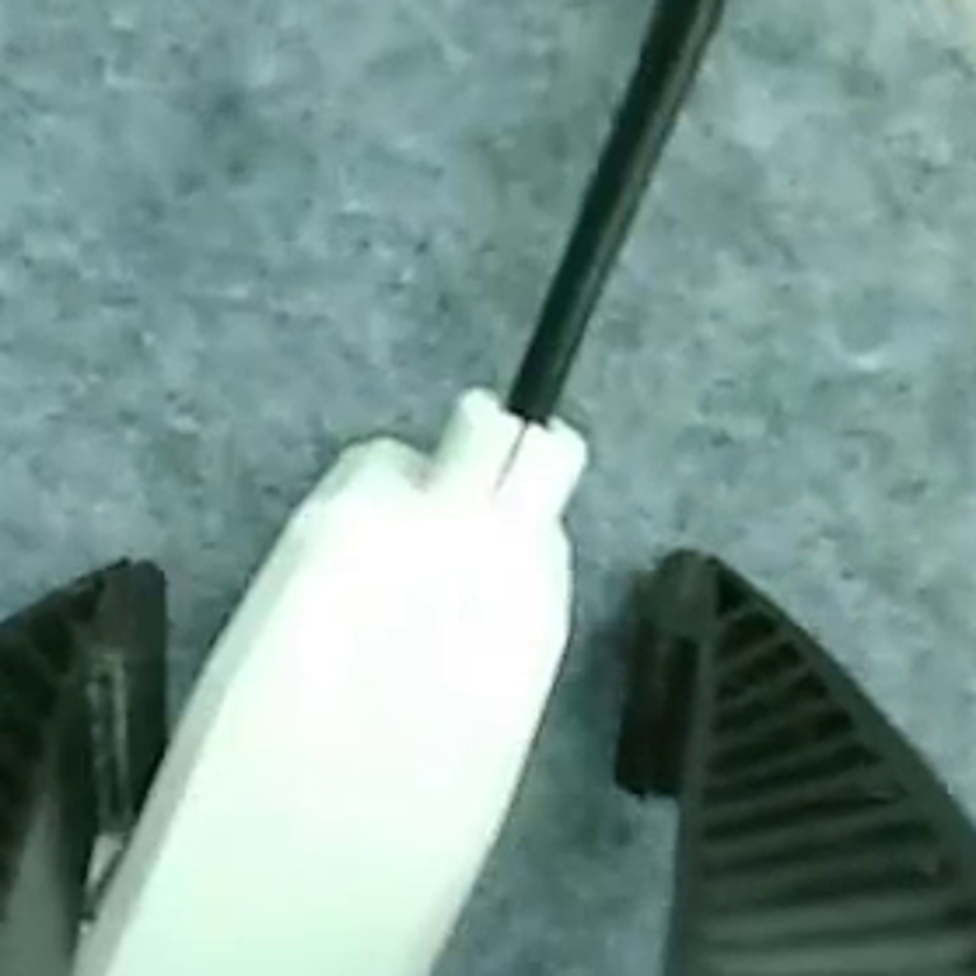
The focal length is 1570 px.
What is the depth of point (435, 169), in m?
0.120
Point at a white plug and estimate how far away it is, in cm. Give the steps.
Pixel: (330, 799)
Edge pixels: (179, 722), (487, 856)
Size in the image = sqrt((487 - 179)**2 + (856 - 722)**2) = 336 px
True size ~ 2.2 cm
Distance from the camera = focal length * true size / size in the image = 1570 * 2.2 / 336 = 10.3 cm
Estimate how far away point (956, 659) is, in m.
0.124
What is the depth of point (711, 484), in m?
0.123
